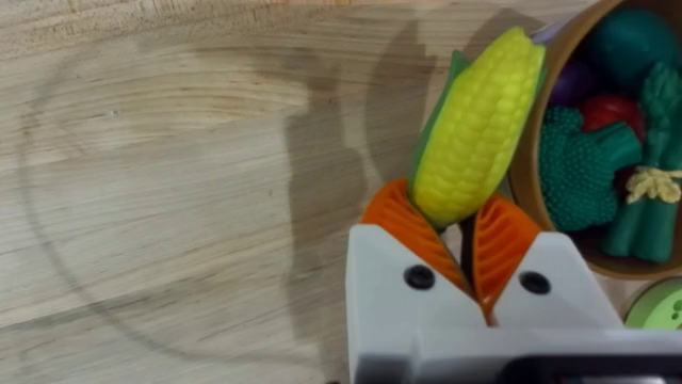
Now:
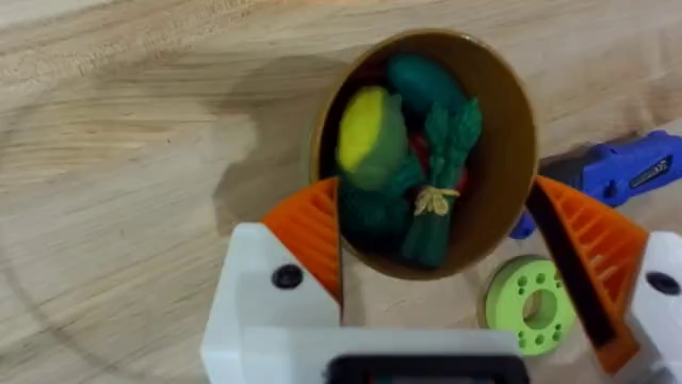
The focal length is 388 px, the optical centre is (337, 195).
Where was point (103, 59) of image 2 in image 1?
[277, 4]
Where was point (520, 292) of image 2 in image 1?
[674, 317]
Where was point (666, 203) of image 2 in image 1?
out of view
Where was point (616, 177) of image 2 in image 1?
out of view
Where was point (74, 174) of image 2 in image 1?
[233, 126]
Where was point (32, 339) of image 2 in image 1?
[175, 287]
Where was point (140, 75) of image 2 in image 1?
[311, 25]
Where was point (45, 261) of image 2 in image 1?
[195, 212]
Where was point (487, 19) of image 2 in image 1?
out of view
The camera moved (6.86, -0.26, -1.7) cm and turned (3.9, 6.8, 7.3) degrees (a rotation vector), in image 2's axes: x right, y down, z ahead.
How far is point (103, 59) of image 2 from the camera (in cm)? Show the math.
Same point in image 1: (277, 4)
Lens distortion: small
Without the rotation = (277, 4) rotated by (-3.9, -6.8, -7.3) degrees = (209, 43)
Shift in x = 209 - 103 = 106 px
Pixels from centre = 209 - 337 = -128 px
Depth = (focal length × move right - pixels from centre × move ahead) / shift = (388 × 6.86 - (-128) × (-1.7)) / 106 = (2661.68 - 217.6) / 106 = 2444.08 / 106 = 23.1 cm
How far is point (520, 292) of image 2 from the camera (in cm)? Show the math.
Same point in image 1: (674, 317)
Lens distortion: small
Without the rotation = (674, 317) rotated by (-3.9, -6.8, -7.3) degrees = (619, 296)
Shift in x = 619 - 520 = 99 px
Pixels from centre = 619 - 337 = 282 px
Depth = (focal length × move right - pixels from centre × move ahead) / shift = (388 × 6.86 - 282 × (-1.7)) / 99 = (2661.68 - (-479.4)) / 99 = 3141.08 / 99 = 31.7 cm
